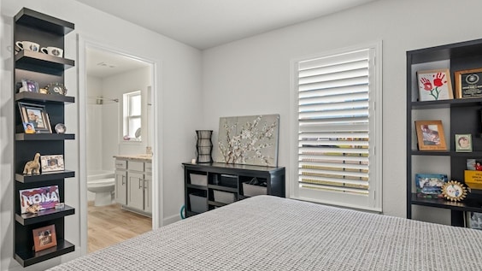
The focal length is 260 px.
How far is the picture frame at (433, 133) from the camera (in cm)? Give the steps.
Endpoints: (416, 136), (445, 136)
Actual size ≈ 25.2 cm
Size in the image = 445 - 416 = 29 px
Depth = focal length * actual size / size in the image = 260 * 25.2 / 29 = 225.9 cm
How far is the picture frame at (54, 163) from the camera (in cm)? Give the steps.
Endpoints: (40, 164), (64, 163)
Actual size ≈ 21.4 cm
Size in the image = sqrt((64 - 40)^2 + (164 - 163)^2) = 24 px
Depth = focal length * actual size / size in the image = 260 * 21.4 / 24 = 231.8 cm
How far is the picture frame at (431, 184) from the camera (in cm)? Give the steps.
Endpoints: (415, 180), (448, 180)
Actual size ≈ 29.5 cm
Size in the image = 448 - 415 = 33 px
Depth = focal length * actual size / size in the image = 260 * 29.5 / 33 = 232.4 cm
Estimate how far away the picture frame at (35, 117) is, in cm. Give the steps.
Endpoints: (18, 102), (52, 132)
Actual size ≈ 38.5 cm
Size in the image = sqrt((52 - 18)^2 + (132 - 102)^2) = 45 px
Depth = focal length * actual size / size in the image = 260 * 38.5 / 45 = 222.4 cm
